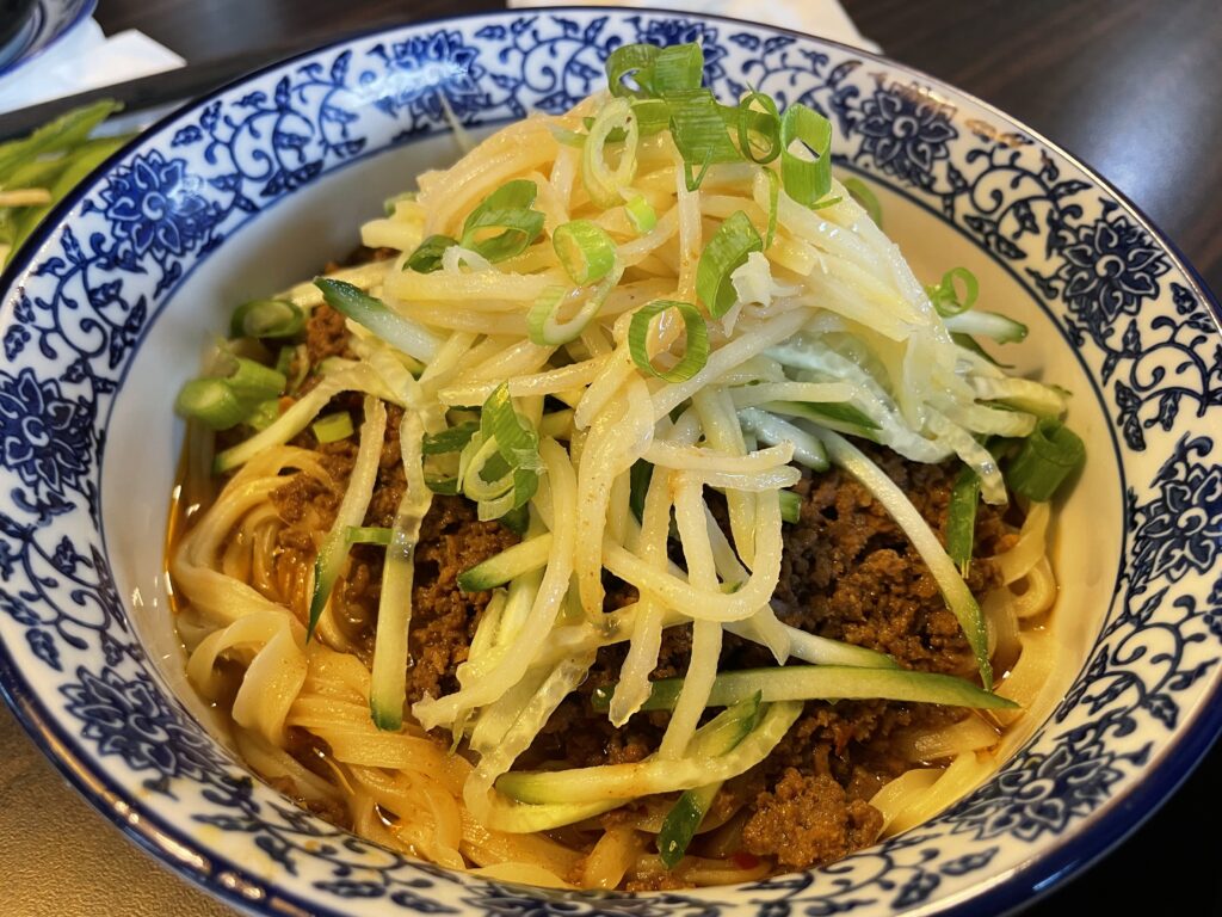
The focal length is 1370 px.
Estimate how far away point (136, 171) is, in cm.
25.4
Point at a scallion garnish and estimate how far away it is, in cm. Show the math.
Position in the image: (724, 262)
Endpoints: (709, 313), (745, 214)
Size in pixels = √((745 - 709)² + (313 - 214)²) = 105 px
Actual size ≈ 1.6 cm
Distance from the camera = focal length × actual size / size in pixels = 1370 × 1.6 / 105 = 20.9 cm
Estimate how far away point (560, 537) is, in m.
0.21
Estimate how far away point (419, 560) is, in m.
0.23
